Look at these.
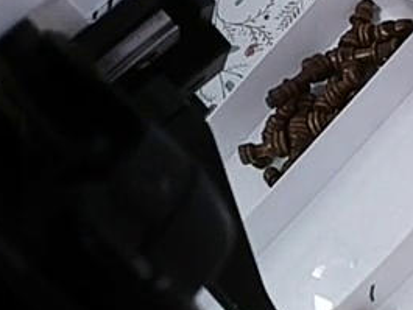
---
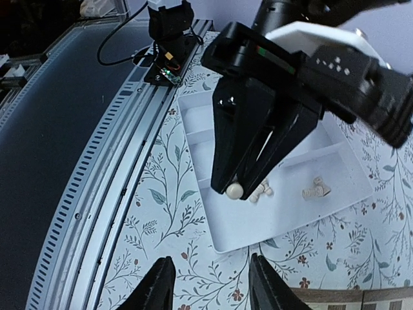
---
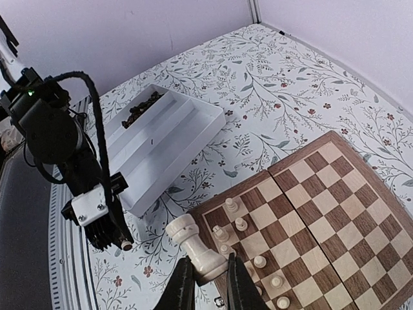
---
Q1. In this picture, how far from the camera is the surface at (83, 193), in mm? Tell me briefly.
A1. The depth is 249 millimetres.

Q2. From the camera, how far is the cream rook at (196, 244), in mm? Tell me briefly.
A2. I'd say 89 millimetres.

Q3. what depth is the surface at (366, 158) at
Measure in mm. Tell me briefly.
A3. Depth: 315 millimetres.

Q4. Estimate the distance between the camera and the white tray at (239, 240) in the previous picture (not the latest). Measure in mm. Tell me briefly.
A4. The depth is 287 millimetres.

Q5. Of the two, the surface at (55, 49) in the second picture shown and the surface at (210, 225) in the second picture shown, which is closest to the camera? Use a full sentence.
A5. The nearer one is the surface at (210, 225) in the second picture shown.

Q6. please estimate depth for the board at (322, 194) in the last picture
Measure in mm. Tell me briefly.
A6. I'd say 284 millimetres.

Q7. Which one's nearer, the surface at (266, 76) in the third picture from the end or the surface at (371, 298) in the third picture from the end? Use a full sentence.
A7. Pretty sure it's the surface at (371, 298) in the third picture from the end.

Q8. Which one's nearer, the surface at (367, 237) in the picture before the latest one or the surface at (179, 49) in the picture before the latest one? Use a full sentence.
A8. The surface at (367, 237) in the picture before the latest one is closer.

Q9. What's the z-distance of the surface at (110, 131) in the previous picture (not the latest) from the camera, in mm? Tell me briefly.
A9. 384 millimetres or so.

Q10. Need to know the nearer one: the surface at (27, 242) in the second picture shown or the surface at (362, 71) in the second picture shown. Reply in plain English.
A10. Going with the surface at (362, 71) in the second picture shown.

